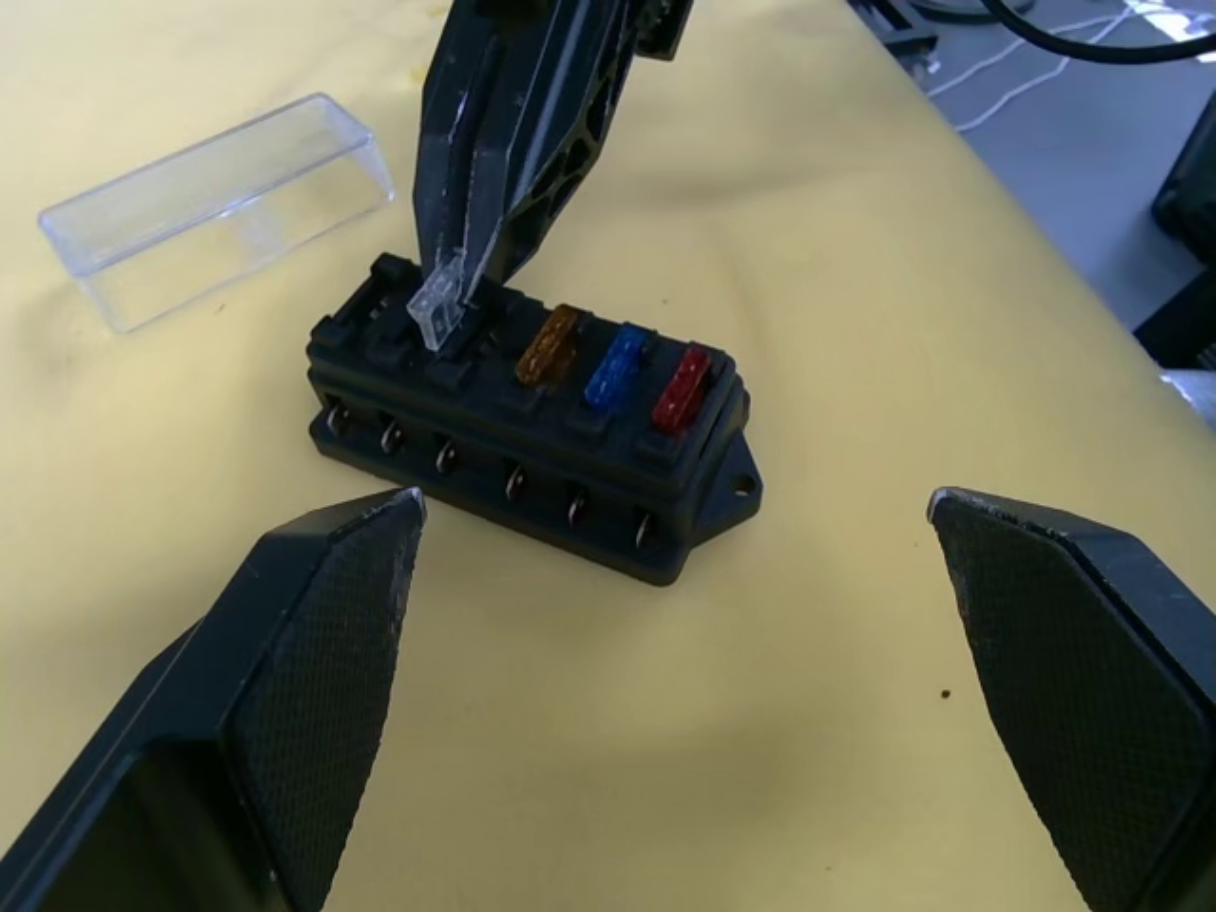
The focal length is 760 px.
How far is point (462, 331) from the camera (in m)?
0.160
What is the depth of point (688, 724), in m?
0.142
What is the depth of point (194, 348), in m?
0.203
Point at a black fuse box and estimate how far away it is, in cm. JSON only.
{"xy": [622, 493], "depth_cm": 15.1}
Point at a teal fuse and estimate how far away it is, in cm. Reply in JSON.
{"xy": [614, 375], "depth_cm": 15.2}
